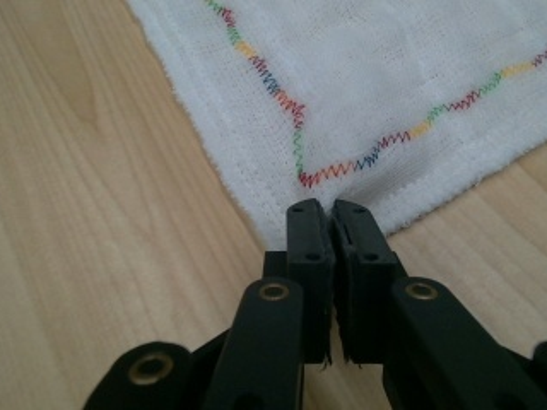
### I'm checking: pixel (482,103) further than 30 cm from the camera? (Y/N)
N

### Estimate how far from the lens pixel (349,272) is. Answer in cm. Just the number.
7.4

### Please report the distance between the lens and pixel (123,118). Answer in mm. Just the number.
139

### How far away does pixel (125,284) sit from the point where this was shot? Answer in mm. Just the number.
115

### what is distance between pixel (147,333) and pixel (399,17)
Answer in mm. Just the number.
136

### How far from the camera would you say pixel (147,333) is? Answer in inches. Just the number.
4.3

